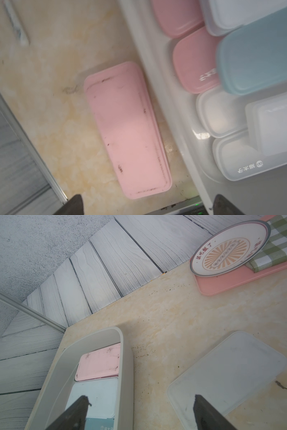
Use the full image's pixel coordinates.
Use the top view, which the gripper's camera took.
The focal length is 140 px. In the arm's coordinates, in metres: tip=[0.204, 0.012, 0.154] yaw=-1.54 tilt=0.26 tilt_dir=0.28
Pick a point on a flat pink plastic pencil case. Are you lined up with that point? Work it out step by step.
Flat pink plastic pencil case: pixel (128, 131)
Where the gripper would land: (148, 136)
Error right in the picture: about -0.032 m
Error up in the picture: about 0.008 m
Picture right, in the arm's axes = (cos(yaw), sin(yaw)) = (cos(-1.54), sin(-1.54)) = (0.031, -1.000)
Picture up, in the arm's axes = (-sin(yaw), cos(yaw)) = (1.000, 0.031)
Move = error right * picture right + error up * picture up = -0.032 * (0.031, -1.000) + 0.008 * (1.000, 0.031) = (0.007, 0.032) m
New position = tip + move = (0.204, 0.012) + (0.007, 0.032) = (0.211, 0.044) m
Length of the move = sqrt(0.007^2 + 0.032^2) = 0.033 m
Lined up (within 0.02 m)? 0.033 >= 0.02, so no
